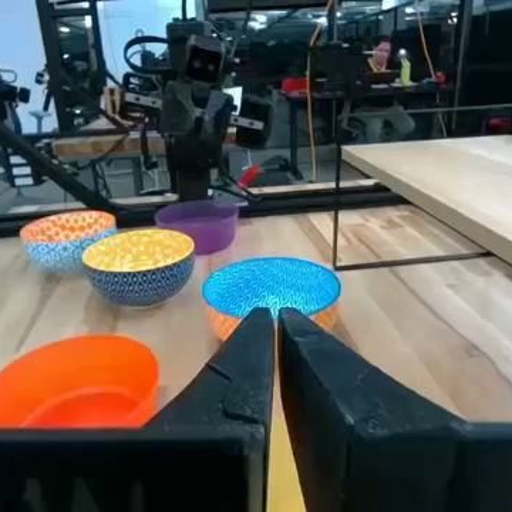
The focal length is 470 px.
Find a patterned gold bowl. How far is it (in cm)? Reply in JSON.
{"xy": [151, 270], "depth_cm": 44.9}
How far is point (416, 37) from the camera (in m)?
3.69
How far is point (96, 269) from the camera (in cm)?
45.2
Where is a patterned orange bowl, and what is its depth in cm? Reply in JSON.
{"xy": [275, 283], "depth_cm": 43.5}
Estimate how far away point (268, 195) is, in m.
0.79
